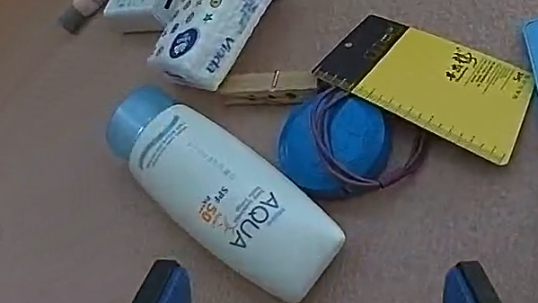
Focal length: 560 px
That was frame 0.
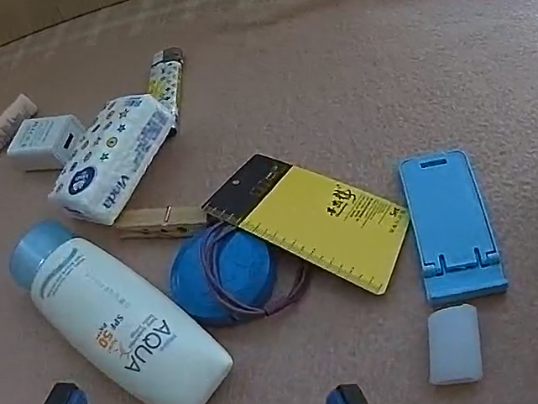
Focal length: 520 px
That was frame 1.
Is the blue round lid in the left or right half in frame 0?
left

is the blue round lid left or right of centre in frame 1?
left

